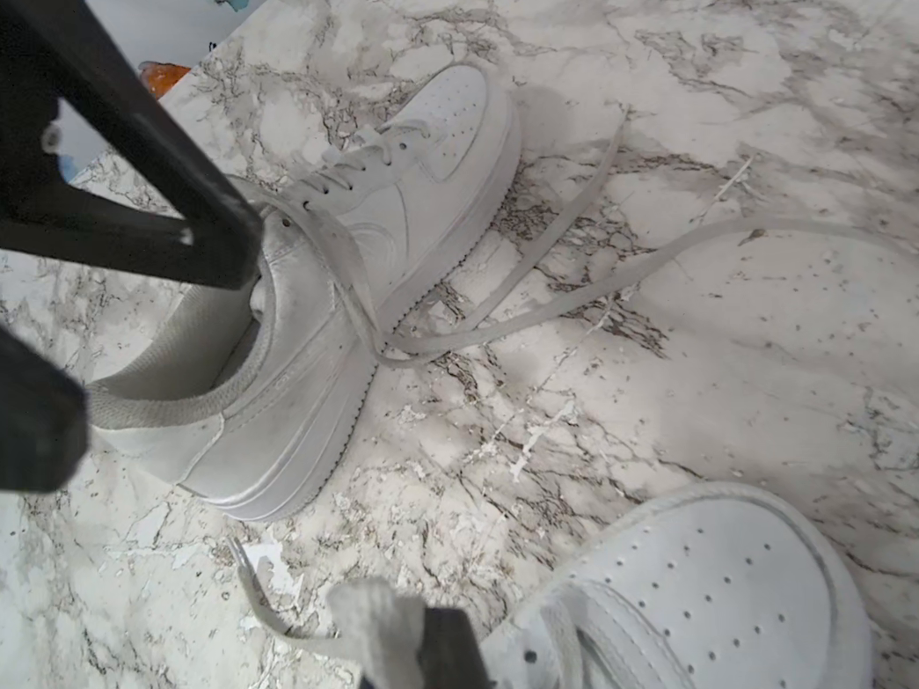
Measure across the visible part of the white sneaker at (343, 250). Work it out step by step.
Physical size ≈ 26.2 cm
Endpoints: (171, 482), (478, 69)
Size in pixels = √((478 - 171)² + (482 - 69)²) = 515 px
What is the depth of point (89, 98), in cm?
10.0
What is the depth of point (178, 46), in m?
0.662
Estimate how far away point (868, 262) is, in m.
0.258
